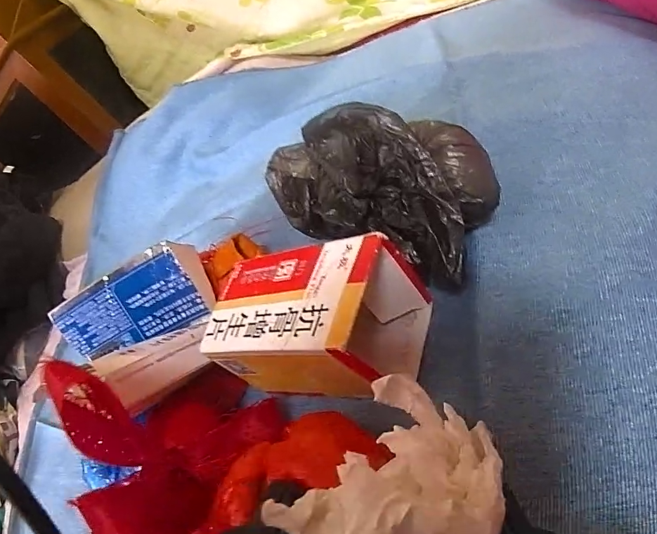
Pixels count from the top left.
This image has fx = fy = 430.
Input: Which object has the greater depth, the point at column 399, row 74 or the white crumpled tissue located at column 421, row 513?
Output: point at column 399, row 74
Input: i need the depth for the point at column 605, row 401
[centimeters]
Output: 11.3
Input: I'm wondering how far the white crumpled tissue located at column 421, row 513 is from the point at column 399, row 74. [centimeters]
Output: 36.2
Input: How far away from the viewer does the point at column 305, row 85 sit in centimeters?
Output: 50.6
Input: I'd like to know which is nearer the camera: the point at column 247, row 53 or the point at column 185, row 423.
Output: point at column 185, row 423
Input: Any idea how far the point at column 605, row 401 is from the point at column 305, row 85 in centimeters?
Output: 49.1
Input: What's the range from the camera to the point at column 135, row 165 in centimeters?
Output: 54.4
Input: depth of the point at column 205, row 38
[centimeters]
Output: 80.0
